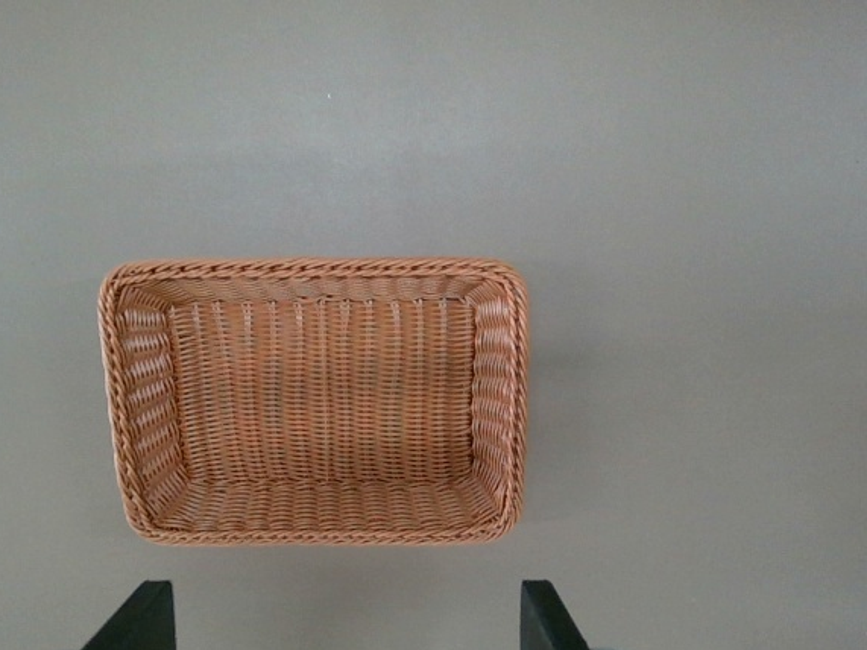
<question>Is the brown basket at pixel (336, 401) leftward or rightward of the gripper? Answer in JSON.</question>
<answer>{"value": "left"}</answer>
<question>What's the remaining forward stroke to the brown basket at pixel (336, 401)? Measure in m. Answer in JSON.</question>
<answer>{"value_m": 0.380}</answer>
